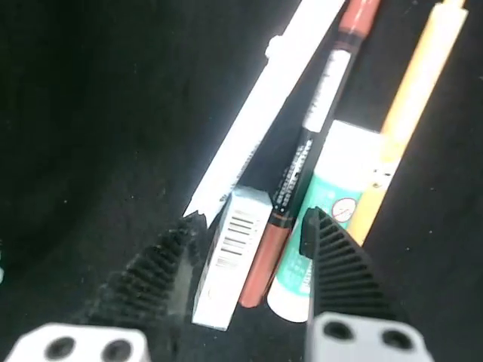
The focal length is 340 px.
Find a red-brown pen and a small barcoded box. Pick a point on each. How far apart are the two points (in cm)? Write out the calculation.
Red-brown pen: at (302, 177), depth ≈ 13.7 cm
Small barcoded box: at (230, 260), depth ≈ 13.7 cm
Offset across the image ≈ 4.4 cm
Depth offset = 13.7 - 13.7 = 0.0 cm
Distance = √(offset across the image² + depth offset²) = √(4.4² + 0.0²) = 4.4 cm
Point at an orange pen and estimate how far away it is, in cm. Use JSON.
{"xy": [415, 105], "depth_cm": 12.8}
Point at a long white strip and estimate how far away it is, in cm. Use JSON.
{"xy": [265, 113], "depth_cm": 12.8}
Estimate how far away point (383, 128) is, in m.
0.136
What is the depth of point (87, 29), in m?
0.127
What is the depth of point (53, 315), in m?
0.167
